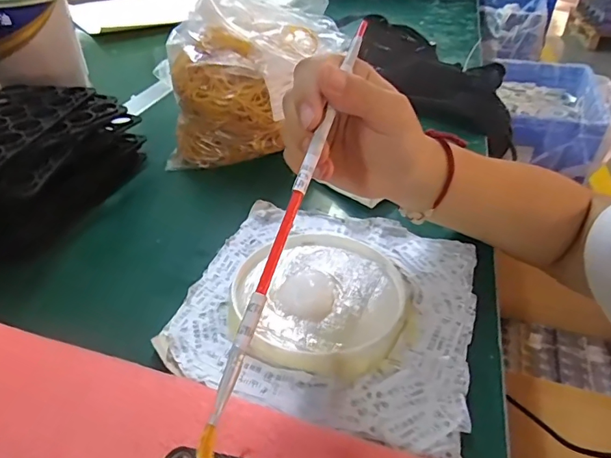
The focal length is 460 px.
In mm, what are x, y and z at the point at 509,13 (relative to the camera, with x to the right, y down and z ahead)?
(965, -1022, 2235)

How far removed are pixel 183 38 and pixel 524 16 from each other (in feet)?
7.404

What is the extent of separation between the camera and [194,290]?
1.112 ft

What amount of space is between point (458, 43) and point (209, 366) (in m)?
0.806

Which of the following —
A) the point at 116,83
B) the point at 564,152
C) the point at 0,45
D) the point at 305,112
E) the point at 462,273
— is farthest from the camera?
the point at 564,152

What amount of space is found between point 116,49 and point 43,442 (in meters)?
0.914

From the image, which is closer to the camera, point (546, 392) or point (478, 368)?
point (478, 368)

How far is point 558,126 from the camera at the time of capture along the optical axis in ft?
4.079

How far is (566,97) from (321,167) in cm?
159.3

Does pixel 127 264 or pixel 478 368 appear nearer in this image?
pixel 478 368

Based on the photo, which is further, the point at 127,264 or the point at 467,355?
the point at 127,264

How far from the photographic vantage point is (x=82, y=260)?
36.9 cm

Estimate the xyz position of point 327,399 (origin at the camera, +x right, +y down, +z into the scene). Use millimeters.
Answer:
(13, 102, 269)

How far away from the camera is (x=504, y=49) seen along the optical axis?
226.2 centimetres

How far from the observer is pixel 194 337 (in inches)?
11.96

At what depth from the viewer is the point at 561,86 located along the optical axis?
5.198ft

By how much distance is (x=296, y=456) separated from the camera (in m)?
0.233

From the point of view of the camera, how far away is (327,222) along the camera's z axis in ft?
1.347

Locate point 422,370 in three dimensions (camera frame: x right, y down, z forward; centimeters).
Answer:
(7.2, 8.8, 28.5)

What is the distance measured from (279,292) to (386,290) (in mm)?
76

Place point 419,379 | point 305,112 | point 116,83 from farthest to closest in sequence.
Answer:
point 116,83 → point 419,379 → point 305,112

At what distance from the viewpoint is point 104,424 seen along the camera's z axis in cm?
24.1

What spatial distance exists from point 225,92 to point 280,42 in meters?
0.074
